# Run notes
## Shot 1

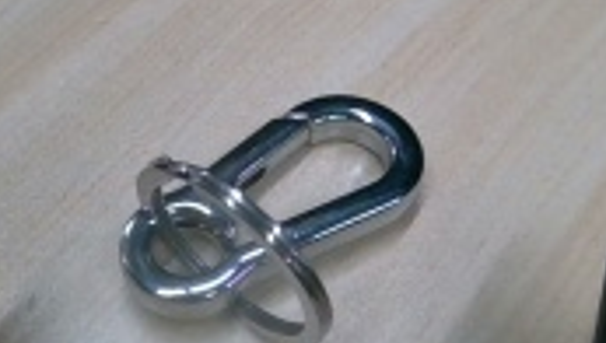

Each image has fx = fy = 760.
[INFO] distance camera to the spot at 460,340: 10.7 centimeters.
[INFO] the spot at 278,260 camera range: 9.9 centimeters.
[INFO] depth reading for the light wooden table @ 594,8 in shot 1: 14.8 centimeters.
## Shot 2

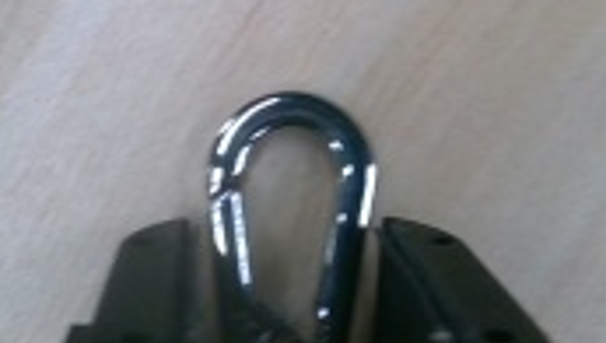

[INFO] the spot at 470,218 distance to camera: 11.6 centimeters.
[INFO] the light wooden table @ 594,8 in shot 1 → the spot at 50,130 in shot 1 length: 10.0 centimeters.
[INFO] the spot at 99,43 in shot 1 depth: 13.0 centimeters.
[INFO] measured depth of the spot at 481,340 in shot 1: 10.8 centimeters.
